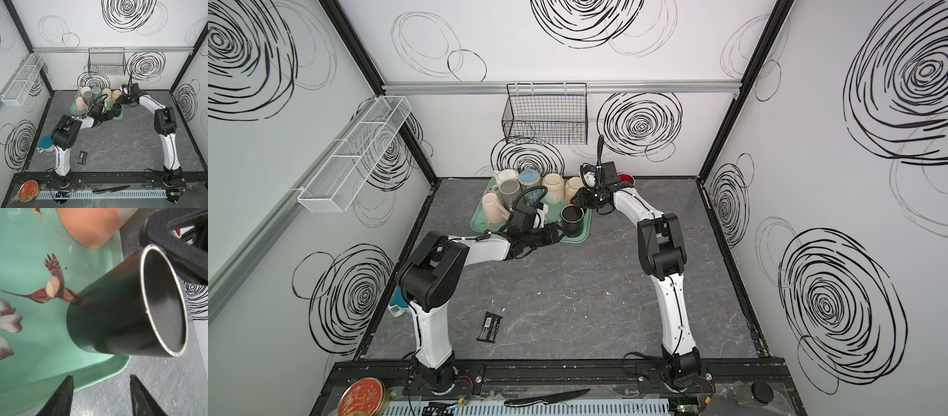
Operator: how do i move the hand so it points straight at the green tray near x=18, y=240, left/right and up/down
I need it in cm. Positive means right and up.
Robot: [-8.4, 9.6]
Operator: How far forward must the end effector still travel before its fingertips draw even with the green tray near x=18, y=240 in cm?
Robot: 7.3
